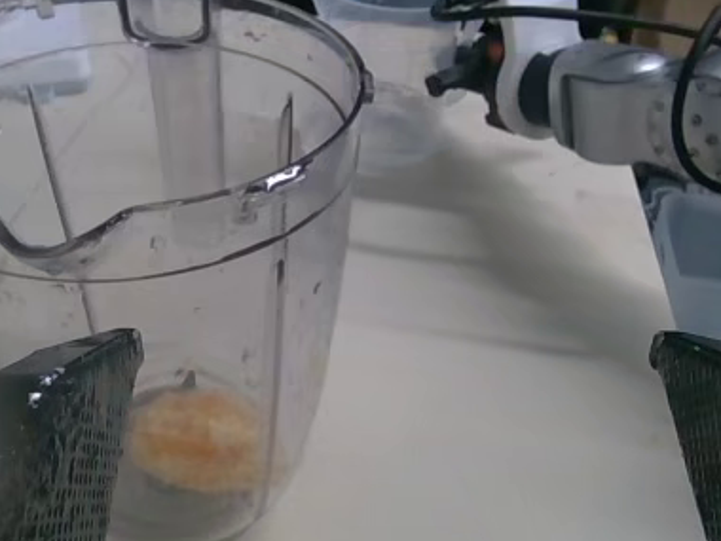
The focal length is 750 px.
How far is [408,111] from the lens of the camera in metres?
0.498

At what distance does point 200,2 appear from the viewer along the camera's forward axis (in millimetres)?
248

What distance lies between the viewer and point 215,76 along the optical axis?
259 mm

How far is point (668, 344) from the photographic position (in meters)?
0.096

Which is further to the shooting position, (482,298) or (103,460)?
(482,298)

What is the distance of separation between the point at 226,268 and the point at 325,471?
0.169 meters

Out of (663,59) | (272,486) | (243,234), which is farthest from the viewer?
(663,59)

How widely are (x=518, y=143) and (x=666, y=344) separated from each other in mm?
472

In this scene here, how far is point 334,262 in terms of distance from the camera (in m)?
0.224

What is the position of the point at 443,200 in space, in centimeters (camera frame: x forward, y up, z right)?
(48.3, 4.5, 5.2)

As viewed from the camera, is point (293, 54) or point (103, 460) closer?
point (103, 460)

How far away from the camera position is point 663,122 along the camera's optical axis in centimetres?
37.1

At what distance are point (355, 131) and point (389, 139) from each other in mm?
325

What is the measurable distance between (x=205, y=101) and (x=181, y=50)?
0.019m

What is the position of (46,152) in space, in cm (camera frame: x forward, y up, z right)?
(25.2, 4.0, -10.7)

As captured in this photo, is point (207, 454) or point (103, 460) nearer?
point (103, 460)

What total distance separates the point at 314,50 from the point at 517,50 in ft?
0.755

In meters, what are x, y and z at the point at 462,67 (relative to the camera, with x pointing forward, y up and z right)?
(0.462, 0.124, 0.061)

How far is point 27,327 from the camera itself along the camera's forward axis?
0.567 feet

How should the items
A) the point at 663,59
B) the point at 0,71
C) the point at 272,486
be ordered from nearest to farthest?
1. the point at 0,71
2. the point at 272,486
3. the point at 663,59

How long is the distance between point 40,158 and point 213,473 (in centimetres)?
12.2

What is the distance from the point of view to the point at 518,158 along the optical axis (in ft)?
1.749

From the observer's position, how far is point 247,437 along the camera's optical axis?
0.240m
